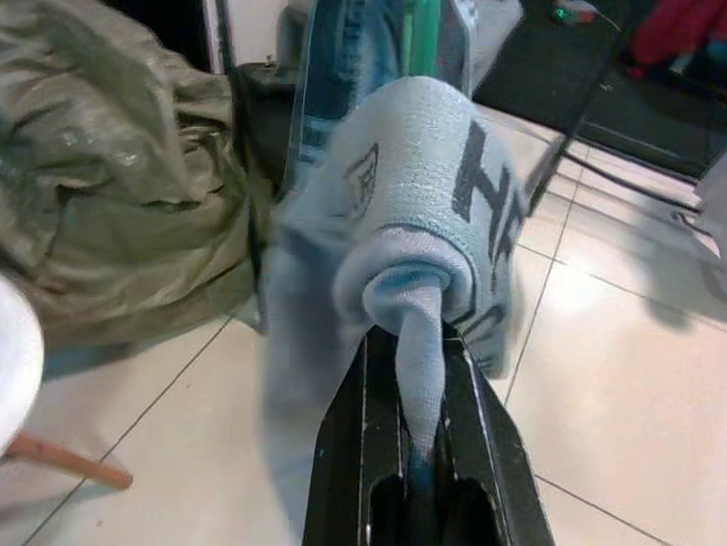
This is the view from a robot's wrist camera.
How far is the spot at (40, 142) from me, looking through this camera?
A: 0.707 m
B: 1.496 m
C: 0.334 m
A

How far is the spot at (233, 116) from me, looking through this camera?
A: 0.838 m
B: 0.520 m
A

How far is the spot at (449, 470) from me, looking through this camera?
A: 0.197 m
B: 0.114 m
C: 0.065 m
D: 0.343 m
C

How far is the spot at (58, 190) from me, looking through this camera?
A: 3.357 m
B: 1.577 m
C: 0.741 m
C

How far is the spot at (432, 321) from me, looking through this camera?
A: 0.158 m
B: 0.074 m
B

